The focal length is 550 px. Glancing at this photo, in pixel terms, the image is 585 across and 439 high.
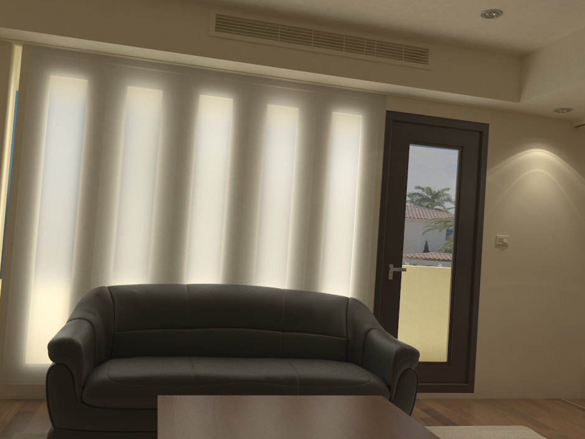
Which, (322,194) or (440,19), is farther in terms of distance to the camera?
(322,194)

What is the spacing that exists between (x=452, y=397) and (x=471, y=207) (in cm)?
169

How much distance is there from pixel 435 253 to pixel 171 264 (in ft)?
7.54

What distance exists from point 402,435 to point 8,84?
3.62 metres

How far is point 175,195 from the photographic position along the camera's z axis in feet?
14.1

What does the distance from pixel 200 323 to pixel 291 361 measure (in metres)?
0.70

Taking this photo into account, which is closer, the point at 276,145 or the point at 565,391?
the point at 276,145

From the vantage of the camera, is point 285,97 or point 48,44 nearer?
point 48,44

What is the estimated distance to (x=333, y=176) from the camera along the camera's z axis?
4.60 meters

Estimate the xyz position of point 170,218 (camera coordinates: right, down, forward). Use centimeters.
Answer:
(-95, -1, 428)

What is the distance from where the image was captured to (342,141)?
462 cm

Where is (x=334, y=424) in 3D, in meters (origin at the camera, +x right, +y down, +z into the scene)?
(0.19, 0.92, 2.46)

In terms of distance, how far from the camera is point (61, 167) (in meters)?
4.10

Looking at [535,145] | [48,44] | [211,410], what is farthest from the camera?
[535,145]

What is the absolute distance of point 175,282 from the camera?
4275mm

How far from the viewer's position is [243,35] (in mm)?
4151

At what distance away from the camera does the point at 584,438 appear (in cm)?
400

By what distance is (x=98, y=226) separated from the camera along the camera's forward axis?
4153 millimetres

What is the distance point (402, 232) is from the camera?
4.80 m

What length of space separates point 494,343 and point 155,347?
3009mm

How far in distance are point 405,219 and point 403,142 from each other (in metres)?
0.67

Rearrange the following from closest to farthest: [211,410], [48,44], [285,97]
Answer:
[211,410]
[48,44]
[285,97]

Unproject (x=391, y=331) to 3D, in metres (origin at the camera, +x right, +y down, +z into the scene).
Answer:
(0.85, 0.97, 4.74)
